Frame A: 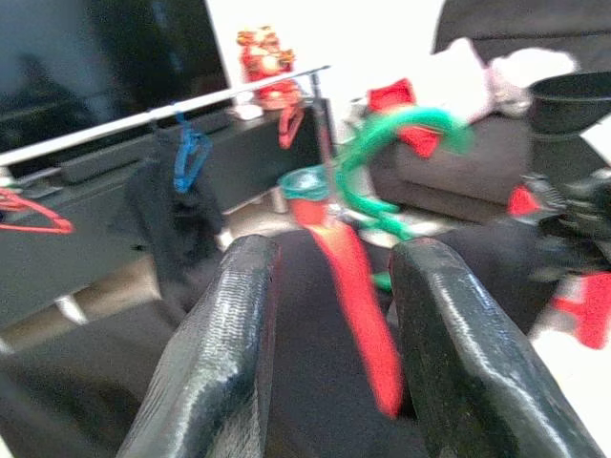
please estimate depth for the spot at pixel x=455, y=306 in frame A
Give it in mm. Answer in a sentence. The distance between the lens and the spot at pixel x=455, y=306 in frame A is 64mm.
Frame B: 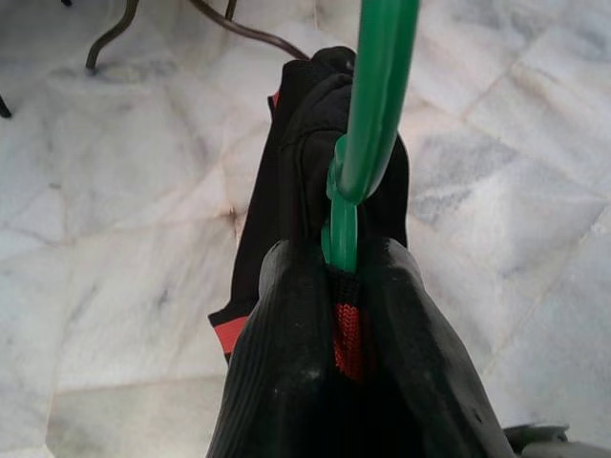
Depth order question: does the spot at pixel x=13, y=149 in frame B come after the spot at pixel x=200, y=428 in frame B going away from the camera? yes
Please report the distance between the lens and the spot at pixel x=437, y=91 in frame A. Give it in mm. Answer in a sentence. Measured from the camera, the spot at pixel x=437, y=91 in frame A is 1266mm away.
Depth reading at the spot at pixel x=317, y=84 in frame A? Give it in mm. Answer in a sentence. The depth of the spot at pixel x=317, y=84 in frame A is 1055mm.
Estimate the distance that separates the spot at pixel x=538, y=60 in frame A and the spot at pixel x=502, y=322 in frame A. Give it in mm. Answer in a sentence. Measured point to point, the spot at pixel x=538, y=60 in frame A and the spot at pixel x=502, y=322 in frame A are 1397mm apart.
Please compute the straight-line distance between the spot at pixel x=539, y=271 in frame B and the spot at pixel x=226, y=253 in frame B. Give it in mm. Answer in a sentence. In the real scene, the spot at pixel x=539, y=271 in frame B and the spot at pixel x=226, y=253 in frame B are separated by 557mm, point to point.
